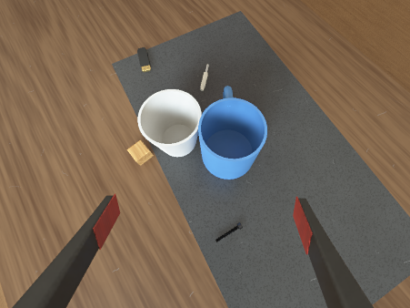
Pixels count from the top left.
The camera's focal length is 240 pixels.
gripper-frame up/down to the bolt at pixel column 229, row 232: 16 cm down
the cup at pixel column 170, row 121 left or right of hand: left
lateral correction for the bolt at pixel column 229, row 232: 2 cm to the right
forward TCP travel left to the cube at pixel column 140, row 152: 18 cm
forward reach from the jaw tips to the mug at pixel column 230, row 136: 22 cm
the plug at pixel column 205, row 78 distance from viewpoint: 39 cm
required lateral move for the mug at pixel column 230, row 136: right
